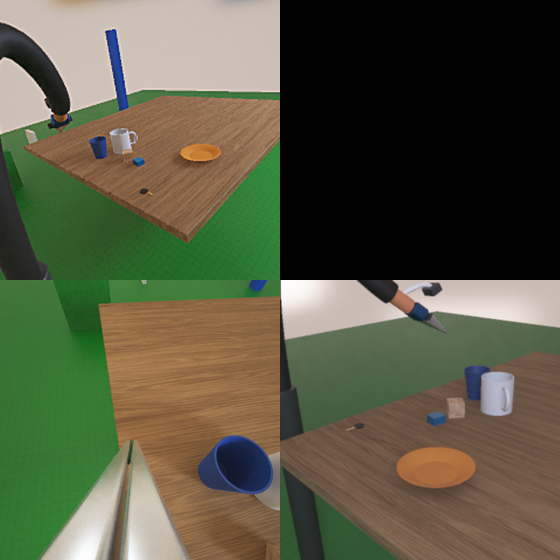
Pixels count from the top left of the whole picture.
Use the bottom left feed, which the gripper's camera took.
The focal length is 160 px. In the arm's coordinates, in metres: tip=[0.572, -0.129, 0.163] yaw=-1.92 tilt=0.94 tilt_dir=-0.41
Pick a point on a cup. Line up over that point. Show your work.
Cup: pixel (236, 466)
Spot straight below the gripper: (130, 474)
Gap right in the picture ≈ 0.176 m
Gap up in the picture ≈ 0.012 m
Picture right, in the arm's axes = (cos(yaw), sin(yaw)) = (cos(-1.92), sin(-1.92)) = (-0.342, -0.940)
Picture up, in the arm's axes = (-sin(yaw), cos(yaw)) = (0.940, -0.342)
Move = gap right × picture right + gap up × picture up = 0.176 × (-0.342, -0.940) + 0.012 × (0.940, -0.342) = (-0.049, -0.170) m
Target = tip + move = (0.572, -0.129) + (-0.049, -0.170) = (0.523, -0.299) m
Distance to move = √((-0.049)² + (-0.170)²) = 0.177 m
Lined up before the move (within 0.02 m)? 0.177 ≥ 0.02, so no
